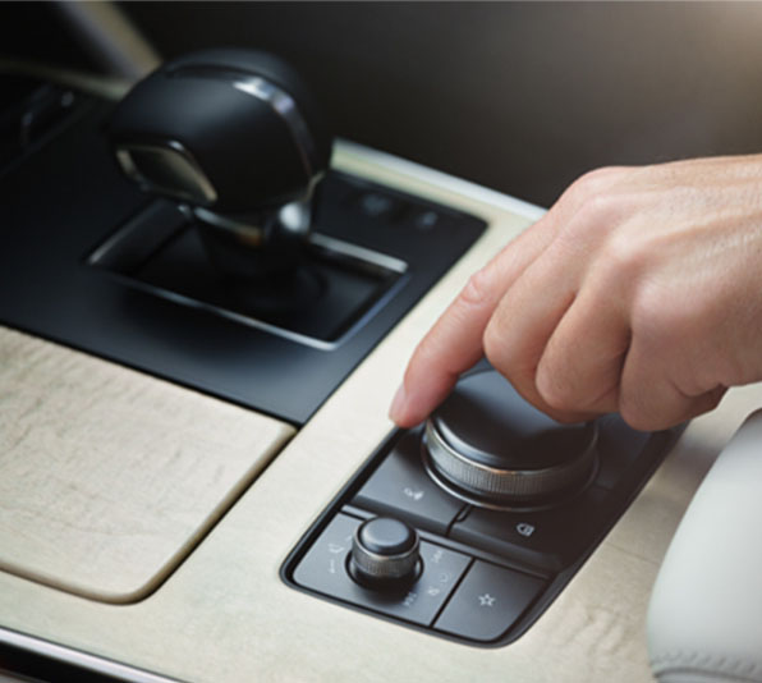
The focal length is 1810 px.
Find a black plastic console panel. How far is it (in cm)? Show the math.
Location: (473, 541)
Edge pixels: (285, 580), (680, 430)
Size in the image = √((680 − 285)² + (580 − 430)²) = 423 px
Physical size ≈ 14.6 cm
Distance from the camera = focal length × physical size ÷ size in the image = 1810 × 14.6 ÷ 423 = 62.5 cm
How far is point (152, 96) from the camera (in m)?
0.71
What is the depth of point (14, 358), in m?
0.69
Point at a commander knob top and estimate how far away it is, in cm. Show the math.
Location: (505, 447)
Edge pixels: (427, 423), (592, 472)
Size in the image = √((592 − 427)² + (472 − 423)²) = 172 px
Physical size ≈ 6.1 cm
Distance from the camera = focal length × physical size ÷ size in the image = 1810 × 6.1 ÷ 172 = 64.2 cm
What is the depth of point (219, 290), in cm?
75.6
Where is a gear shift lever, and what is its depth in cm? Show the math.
Location: (229, 152)
Edge pixels: (165, 65), (301, 255)
Size in the image = √((301 − 165)² + (255 − 65)²) = 234 px
Physical size ≈ 9.1 cm
Distance from the camera = focal length × physical size ÷ size in the image = 1810 × 9.1 ÷ 234 = 70.4 cm
